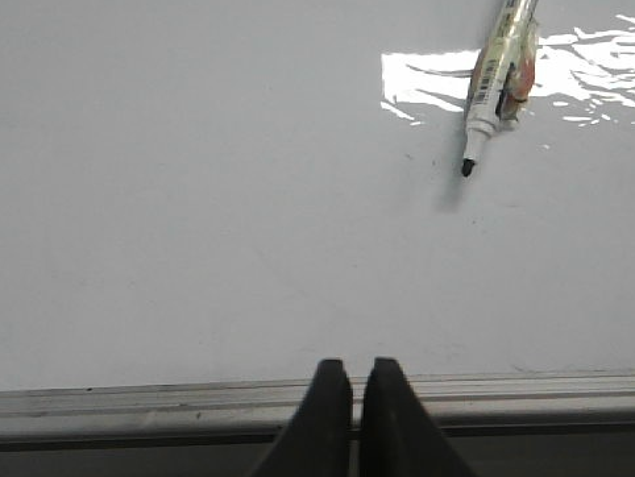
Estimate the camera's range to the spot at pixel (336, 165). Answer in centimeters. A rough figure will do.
31 cm
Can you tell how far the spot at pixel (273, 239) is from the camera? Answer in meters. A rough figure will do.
0.31 m
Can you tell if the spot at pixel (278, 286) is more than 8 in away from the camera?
yes
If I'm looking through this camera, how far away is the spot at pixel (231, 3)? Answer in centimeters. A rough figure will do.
34 cm
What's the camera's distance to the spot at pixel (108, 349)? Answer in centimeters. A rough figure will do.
30 cm
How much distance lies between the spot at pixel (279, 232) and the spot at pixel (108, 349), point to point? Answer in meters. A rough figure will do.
0.09 m
